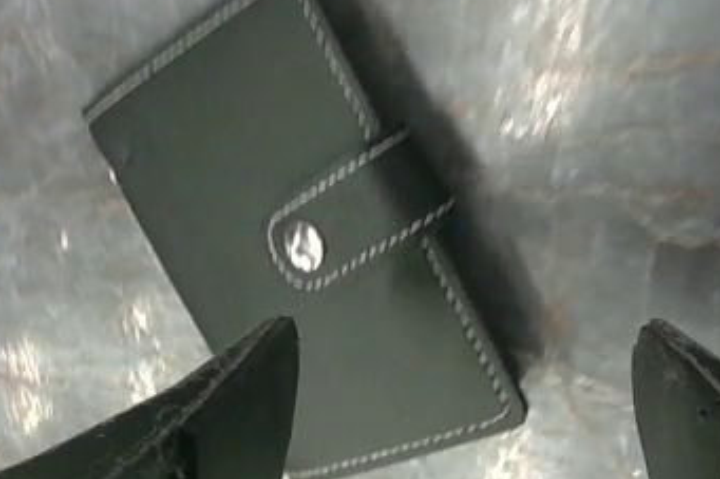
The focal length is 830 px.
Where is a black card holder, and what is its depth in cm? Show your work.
Pixel: (273, 193)
Endpoints: (182, 34), (440, 448)
Span in the image = sqrt((440 - 182)^2 + (448 - 34)^2) = 488 px
Actual span ≈ 10.4 cm
Distance = focal length * actual span / span in the image = 830 * 10.4 / 488 = 17.7 cm
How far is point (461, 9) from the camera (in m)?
0.16
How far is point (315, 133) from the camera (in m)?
0.17
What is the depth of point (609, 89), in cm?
14.9
